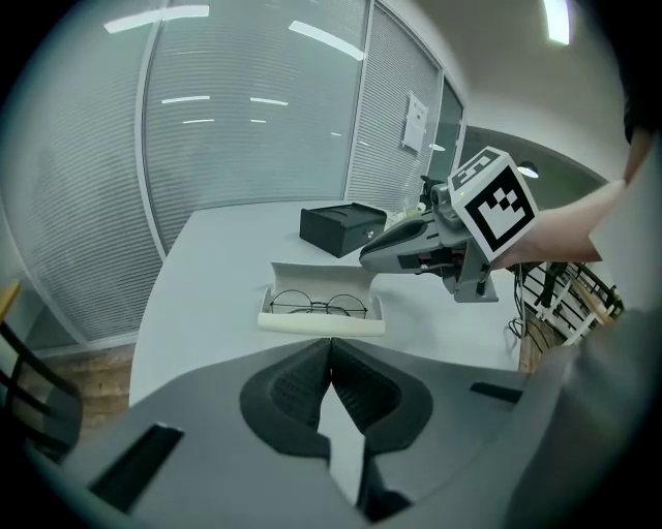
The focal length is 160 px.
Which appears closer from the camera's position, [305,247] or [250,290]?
[250,290]

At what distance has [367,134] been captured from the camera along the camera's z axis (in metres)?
0.878

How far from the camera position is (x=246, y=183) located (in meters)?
0.667

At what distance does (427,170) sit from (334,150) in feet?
4.403

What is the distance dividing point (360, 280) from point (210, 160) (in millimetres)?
799

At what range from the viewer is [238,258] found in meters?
0.315

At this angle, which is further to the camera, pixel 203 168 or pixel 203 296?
pixel 203 168

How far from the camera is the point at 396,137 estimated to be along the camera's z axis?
1021mm

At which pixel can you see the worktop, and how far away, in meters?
[208, 280], 0.248 meters

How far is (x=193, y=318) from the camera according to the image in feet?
0.588

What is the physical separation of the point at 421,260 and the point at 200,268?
15.27 inches

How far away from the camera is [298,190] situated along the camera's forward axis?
841mm

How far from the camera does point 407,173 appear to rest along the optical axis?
1304 millimetres

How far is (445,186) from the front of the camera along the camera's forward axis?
138mm

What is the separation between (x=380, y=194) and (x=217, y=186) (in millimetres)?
1160

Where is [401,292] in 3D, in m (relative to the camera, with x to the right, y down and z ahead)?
(0.137, 0.057, 0.283)

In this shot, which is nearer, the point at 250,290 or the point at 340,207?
the point at 250,290

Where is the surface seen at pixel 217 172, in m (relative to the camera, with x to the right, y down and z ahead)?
(-0.509, -0.416, 0.562)
